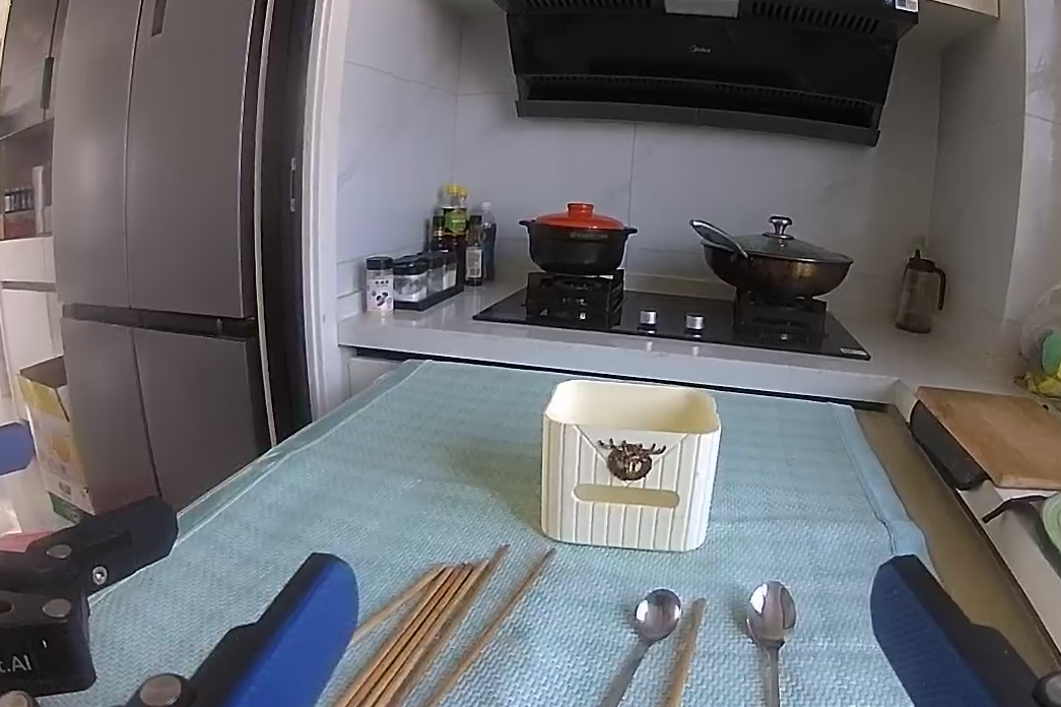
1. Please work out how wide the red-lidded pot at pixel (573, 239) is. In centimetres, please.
20.5 centimetres.
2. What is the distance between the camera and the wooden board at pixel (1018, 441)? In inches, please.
26.5 inches.
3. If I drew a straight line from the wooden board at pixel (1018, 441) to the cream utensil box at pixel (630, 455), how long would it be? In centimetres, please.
51.8 centimetres.
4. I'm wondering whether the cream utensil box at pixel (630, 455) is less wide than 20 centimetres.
Yep.
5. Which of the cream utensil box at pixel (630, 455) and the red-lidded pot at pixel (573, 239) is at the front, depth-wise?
The cream utensil box.
